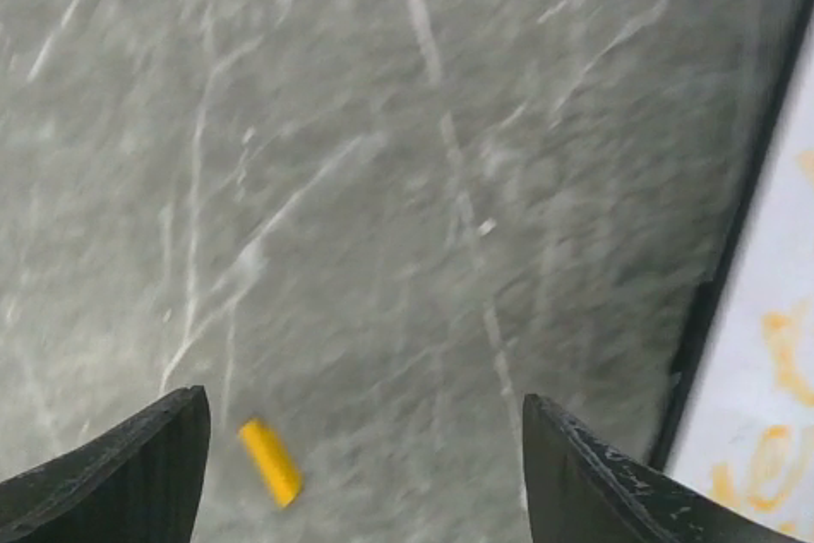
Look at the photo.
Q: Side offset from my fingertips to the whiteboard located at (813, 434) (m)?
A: 0.155 m right
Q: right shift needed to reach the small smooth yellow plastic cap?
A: Nope
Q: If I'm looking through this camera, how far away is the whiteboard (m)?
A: ~0.263 m
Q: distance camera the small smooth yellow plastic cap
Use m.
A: ~0.351 m
